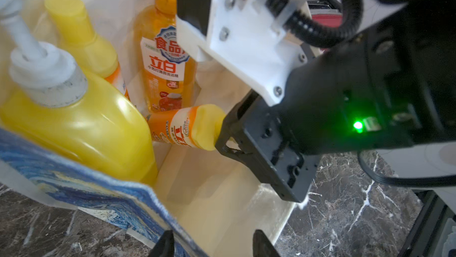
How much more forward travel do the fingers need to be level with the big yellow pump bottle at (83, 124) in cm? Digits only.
4.4

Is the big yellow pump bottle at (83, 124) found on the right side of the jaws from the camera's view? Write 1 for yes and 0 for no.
0

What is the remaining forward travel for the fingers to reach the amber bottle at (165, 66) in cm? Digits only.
18.9

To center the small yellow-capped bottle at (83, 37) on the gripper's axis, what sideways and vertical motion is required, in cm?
left: 10.7; up: 9.9

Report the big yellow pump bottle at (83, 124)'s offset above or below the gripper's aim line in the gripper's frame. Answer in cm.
up: 4.8

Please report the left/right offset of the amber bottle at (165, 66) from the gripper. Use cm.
left: 6.5

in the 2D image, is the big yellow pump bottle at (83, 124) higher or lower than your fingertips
higher

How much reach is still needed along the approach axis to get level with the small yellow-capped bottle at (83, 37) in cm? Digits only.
9.9

